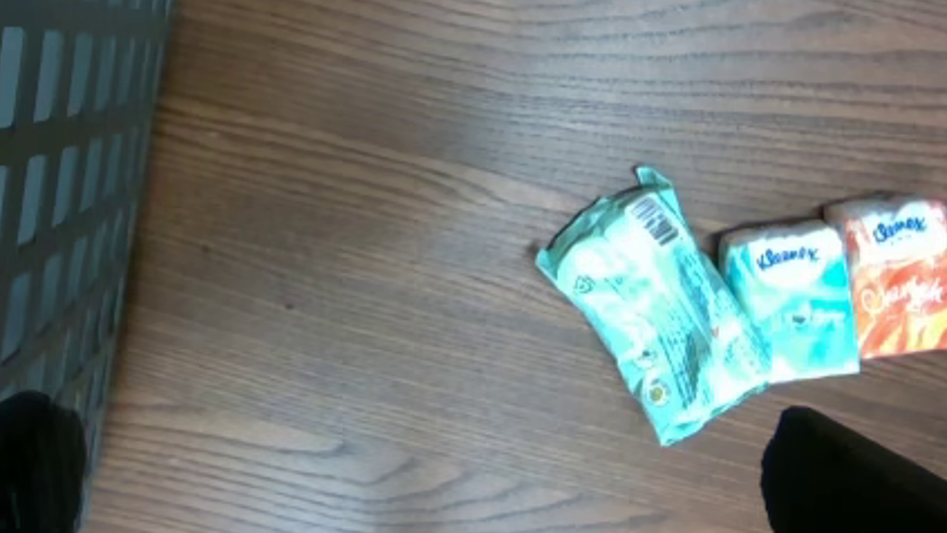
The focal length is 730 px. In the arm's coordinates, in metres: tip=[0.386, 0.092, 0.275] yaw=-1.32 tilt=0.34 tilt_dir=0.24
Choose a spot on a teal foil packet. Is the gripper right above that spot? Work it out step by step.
Teal foil packet: at (625, 265)
Where the gripper would land: (413, 182)
Offset right in the image ≈ 0.105 m
Offset up in the image ≈ -0.036 m
Image right, in the arm's axes = (cos(yaw), sin(yaw)) = (cos(-1.32), sin(-1.32)) = (0.248, -0.969)
Image up, in the arm's axes = (-sin(yaw), cos(yaw)) = (0.969, 0.248)
Move = offset right * image right + offset up * image up = 0.105 * (0.248, -0.969) + (-0.036) * (0.969, 0.248) = (-0.009, -0.111) m
New position = tip + move = (0.386, 0.092) + (-0.009, -0.111) = (0.377, -0.019) m
Distance to move = sqrt((-0.009)^2 + (-0.111)^2) = 0.111 m
Lined up (within 0.02 m)? 0.111 >= 0.02, so no
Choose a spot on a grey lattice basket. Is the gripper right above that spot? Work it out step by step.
Grey lattice basket: at (3, 21)
Where the gripper would land: (413, 182)
Offset right in the image ≈ -0.099 m
Offset up in the image ≈ 0.061 m
Image right, in the arm's axes = (cos(yaw), sin(yaw)) = (cos(-1.32), sin(-1.32)) = (0.248, -0.969)
Image up, in the arm's axes = (-sin(yaw), cos(yaw)) = (0.969, 0.248)
Move = offset right * image right + offset up * image up = -0.099 * (0.248, -0.969) + 0.061 * (0.969, 0.248) = (0.035, 0.111) m
New position = tip + move = (0.386, 0.092) + (0.035, 0.111) = (0.421, 0.203) m
Distance to move = sqrt(0.035^2 + 0.111^2) = 0.116 m
Lined up (within 0.02 m)? 0.116 >= 0.02, so no
